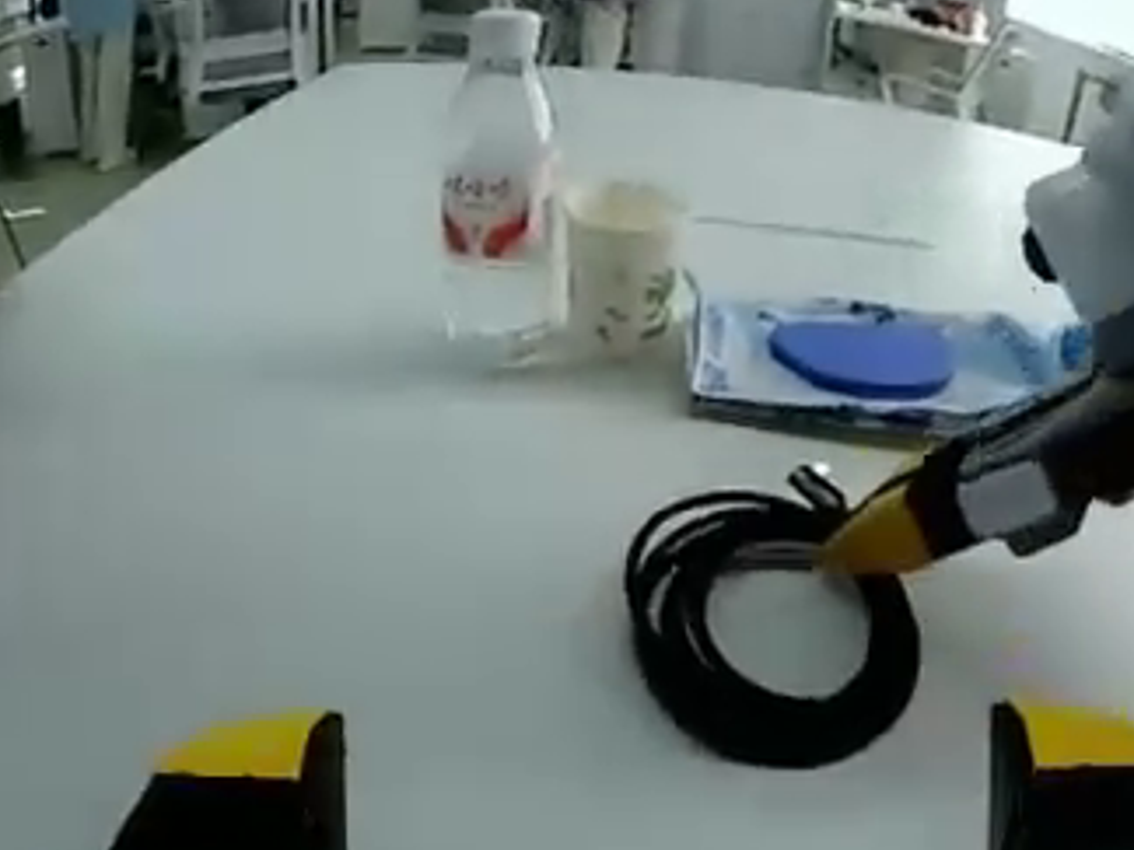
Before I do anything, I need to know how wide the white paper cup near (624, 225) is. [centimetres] ~5.3 cm
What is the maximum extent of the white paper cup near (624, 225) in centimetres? ~9.3 cm
